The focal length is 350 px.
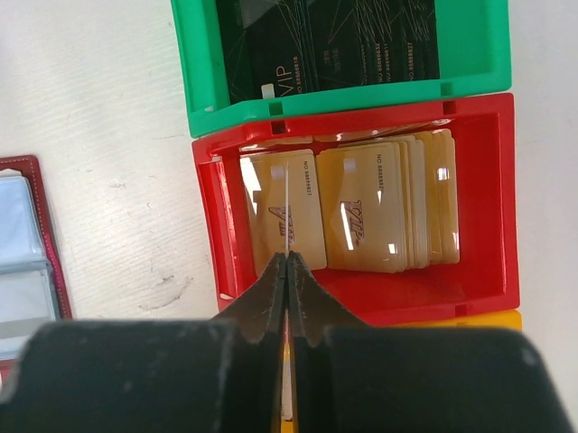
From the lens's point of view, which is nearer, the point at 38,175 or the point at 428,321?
the point at 428,321

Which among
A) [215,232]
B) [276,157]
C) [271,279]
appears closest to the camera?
[271,279]

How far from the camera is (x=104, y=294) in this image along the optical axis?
27.0 cm

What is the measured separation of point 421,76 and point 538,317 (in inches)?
8.40

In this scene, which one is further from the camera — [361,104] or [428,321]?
[428,321]

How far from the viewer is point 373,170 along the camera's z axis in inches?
9.27

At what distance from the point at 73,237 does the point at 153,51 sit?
0.489 feet

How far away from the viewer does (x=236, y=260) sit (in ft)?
0.738

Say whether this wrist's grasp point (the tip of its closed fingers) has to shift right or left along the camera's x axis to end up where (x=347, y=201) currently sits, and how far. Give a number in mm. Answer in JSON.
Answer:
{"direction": "right", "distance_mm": 42}

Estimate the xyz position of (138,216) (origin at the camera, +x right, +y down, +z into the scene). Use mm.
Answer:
(-113, -3, 263)

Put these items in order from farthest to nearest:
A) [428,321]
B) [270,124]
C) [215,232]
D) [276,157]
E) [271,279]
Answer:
[276,157]
[215,232]
[428,321]
[270,124]
[271,279]

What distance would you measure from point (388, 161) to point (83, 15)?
0.768ft

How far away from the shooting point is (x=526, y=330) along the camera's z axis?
28.1 cm

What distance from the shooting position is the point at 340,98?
0.180 metres

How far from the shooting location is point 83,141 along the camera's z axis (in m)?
0.255

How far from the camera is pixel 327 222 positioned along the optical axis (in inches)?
10.28

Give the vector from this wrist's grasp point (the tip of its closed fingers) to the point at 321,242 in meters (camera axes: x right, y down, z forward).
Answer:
(0.025, -0.002, 0.114)

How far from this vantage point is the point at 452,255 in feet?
0.788

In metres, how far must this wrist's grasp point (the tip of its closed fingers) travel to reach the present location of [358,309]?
0.078

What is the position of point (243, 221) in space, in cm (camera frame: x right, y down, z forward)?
(-3.2, 0.0, 24.5)

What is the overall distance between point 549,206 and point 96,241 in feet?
1.144

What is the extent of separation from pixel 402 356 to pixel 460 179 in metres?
0.227

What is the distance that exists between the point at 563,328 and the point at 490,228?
0.513 feet

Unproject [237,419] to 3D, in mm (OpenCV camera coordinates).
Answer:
(-6, 23, 40)

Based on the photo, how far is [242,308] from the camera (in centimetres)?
8.9

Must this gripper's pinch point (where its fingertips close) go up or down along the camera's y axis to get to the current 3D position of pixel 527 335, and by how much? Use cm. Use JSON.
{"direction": "down", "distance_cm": 7.5}

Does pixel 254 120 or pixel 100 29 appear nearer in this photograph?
pixel 254 120
